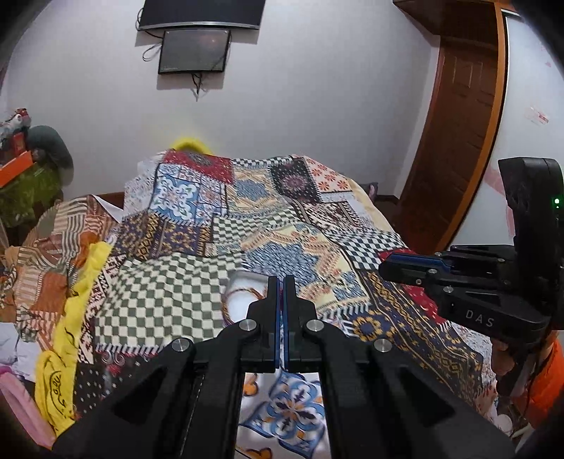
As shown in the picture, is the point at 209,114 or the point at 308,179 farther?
the point at 209,114

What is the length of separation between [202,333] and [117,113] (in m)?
1.38

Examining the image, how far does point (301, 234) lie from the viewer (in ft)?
1.43

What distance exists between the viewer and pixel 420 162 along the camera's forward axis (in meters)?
1.77

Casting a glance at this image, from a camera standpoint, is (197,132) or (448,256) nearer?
(448,256)

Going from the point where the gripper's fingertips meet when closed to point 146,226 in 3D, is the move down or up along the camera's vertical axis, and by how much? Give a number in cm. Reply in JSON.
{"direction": "up", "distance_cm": 3.7}

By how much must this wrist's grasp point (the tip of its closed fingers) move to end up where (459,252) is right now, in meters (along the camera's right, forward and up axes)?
(0.166, 0.021, 0.012)

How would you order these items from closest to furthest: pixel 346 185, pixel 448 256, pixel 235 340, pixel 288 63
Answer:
pixel 235 340 → pixel 448 256 → pixel 346 185 → pixel 288 63

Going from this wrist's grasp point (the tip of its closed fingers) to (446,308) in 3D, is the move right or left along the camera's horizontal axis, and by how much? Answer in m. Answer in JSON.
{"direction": "right", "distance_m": 0.098}

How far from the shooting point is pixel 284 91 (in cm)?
121.7

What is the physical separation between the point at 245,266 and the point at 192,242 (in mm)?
142

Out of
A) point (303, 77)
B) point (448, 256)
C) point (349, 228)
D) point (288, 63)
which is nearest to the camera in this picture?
point (448, 256)

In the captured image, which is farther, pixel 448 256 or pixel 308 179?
pixel 308 179

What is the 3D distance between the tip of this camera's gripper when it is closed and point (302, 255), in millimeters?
256

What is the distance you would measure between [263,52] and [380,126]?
1.15 m

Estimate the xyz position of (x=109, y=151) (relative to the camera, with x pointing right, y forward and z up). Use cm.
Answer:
(-111.0, 99.6, 49.0)

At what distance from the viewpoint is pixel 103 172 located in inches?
41.15

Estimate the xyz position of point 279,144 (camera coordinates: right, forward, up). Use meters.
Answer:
(-0.026, 1.438, 0.579)

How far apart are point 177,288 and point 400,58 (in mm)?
2172

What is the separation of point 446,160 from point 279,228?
1.89 m

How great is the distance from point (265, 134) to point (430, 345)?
142.7 centimetres

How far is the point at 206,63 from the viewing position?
900 millimetres

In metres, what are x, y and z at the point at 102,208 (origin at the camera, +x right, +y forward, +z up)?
(-0.721, 0.644, 0.075)

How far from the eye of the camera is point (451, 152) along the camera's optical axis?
1.41 m

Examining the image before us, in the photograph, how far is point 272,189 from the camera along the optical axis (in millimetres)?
720

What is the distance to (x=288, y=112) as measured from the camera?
131.6 cm

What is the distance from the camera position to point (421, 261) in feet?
0.49
